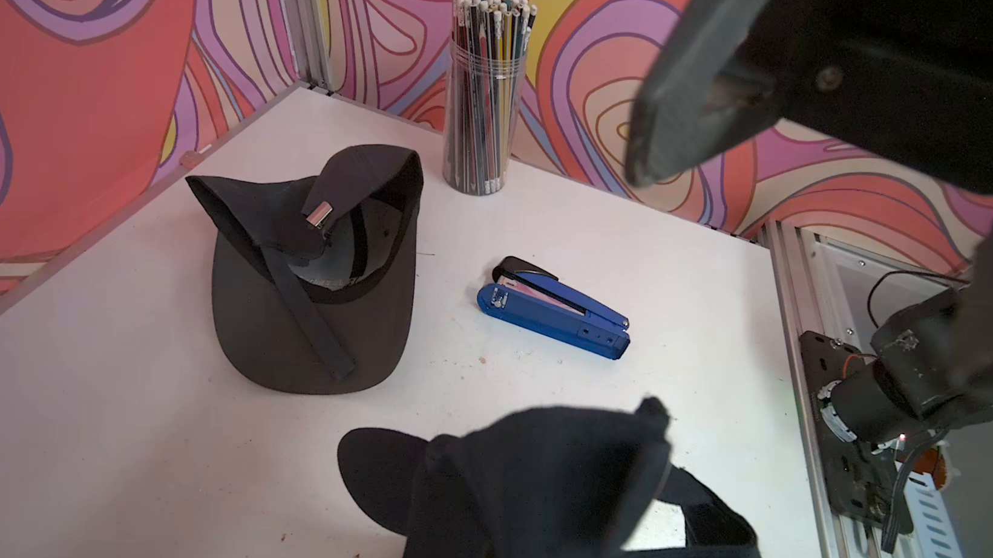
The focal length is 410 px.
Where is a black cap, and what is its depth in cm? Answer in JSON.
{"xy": [336, 277], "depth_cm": 40.9}
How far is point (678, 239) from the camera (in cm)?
54.3
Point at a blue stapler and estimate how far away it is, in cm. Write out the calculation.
Pixel: (525, 297)
Opposite edges: (493, 282), (629, 342)
Size in the image = √((629 - 493)² + (342 - 282)²) = 149 px
Actual size ≈ 14.5 cm
Distance from the camera = focal length × actual size / size in the image = 410 × 14.5 / 149 = 39.9 cm
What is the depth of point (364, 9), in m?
0.56
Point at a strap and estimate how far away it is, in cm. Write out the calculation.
Pixel: (316, 330)
Opposite edges: (261, 248), (347, 375)
Size in the image = √((347 - 261)² + (375 - 248)²) = 153 px
Actual size ≈ 13.0 cm
Distance from the camera = focal length × actual size / size in the image = 410 × 13.0 / 153 = 34.8 cm
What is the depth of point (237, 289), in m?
0.34
